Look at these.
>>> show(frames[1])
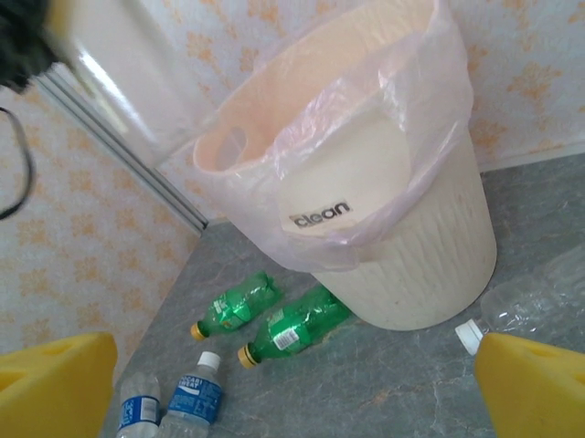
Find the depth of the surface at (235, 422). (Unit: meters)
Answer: It's 0.480m away.
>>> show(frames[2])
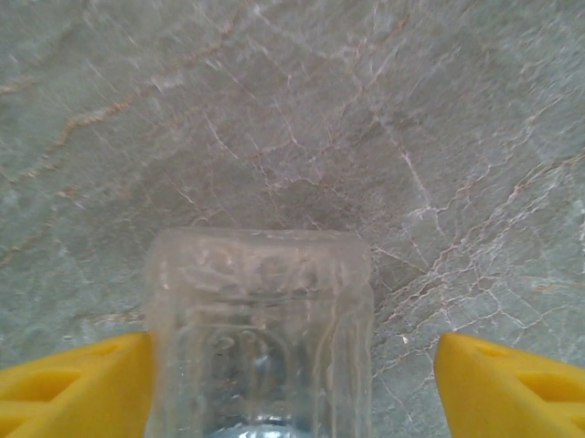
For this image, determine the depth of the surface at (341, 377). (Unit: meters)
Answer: I'd say 0.131m.
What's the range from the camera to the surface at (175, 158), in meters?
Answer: Estimated at 0.135m.
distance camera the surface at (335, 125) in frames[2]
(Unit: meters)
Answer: About 0.131m from the camera.
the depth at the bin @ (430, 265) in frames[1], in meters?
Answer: Around 0.346m.
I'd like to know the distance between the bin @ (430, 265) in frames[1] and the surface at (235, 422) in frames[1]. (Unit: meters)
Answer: It comes to 0.343m.
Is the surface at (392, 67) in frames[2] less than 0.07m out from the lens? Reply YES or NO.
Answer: NO
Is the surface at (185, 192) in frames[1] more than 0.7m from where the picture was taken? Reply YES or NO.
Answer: YES
